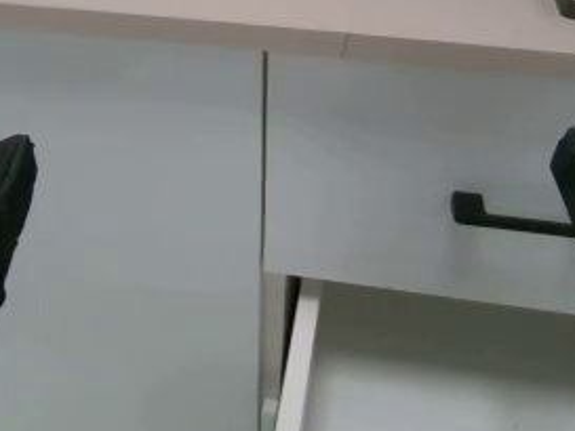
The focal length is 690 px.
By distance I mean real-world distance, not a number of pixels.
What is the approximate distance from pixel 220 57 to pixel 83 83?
0.10 meters

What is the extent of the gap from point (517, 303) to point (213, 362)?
27.5 cm

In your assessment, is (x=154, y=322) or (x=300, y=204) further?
(x=154, y=322)

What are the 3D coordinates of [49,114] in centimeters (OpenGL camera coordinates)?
(-16.7, 7.1, -46.9)

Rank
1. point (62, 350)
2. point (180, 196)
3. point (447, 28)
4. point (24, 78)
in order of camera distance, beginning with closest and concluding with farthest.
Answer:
point (447, 28)
point (24, 78)
point (180, 196)
point (62, 350)

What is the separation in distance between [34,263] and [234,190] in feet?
0.69

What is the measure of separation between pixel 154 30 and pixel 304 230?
191mm

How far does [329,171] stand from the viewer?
47.4 cm

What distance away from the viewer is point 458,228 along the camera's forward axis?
495 millimetres

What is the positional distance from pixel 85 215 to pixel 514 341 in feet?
1.47

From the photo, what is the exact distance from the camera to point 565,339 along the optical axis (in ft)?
2.36

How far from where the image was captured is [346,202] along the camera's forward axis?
49.1cm

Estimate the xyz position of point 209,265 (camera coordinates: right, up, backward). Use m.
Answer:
(-0.064, -0.040, -0.555)

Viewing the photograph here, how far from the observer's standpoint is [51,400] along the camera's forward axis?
738 millimetres

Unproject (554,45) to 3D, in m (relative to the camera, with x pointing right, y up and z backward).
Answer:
(0.146, 0.094, -0.383)

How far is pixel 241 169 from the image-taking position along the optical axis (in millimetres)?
481

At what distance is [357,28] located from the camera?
0.39 metres

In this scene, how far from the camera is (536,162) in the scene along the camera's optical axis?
448mm

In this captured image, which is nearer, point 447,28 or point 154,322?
point 447,28

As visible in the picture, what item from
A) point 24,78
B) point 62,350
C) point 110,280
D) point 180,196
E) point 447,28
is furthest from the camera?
point 62,350

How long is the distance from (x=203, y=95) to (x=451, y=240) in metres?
0.21

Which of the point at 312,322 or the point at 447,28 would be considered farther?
the point at 312,322

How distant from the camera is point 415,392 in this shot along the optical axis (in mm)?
676
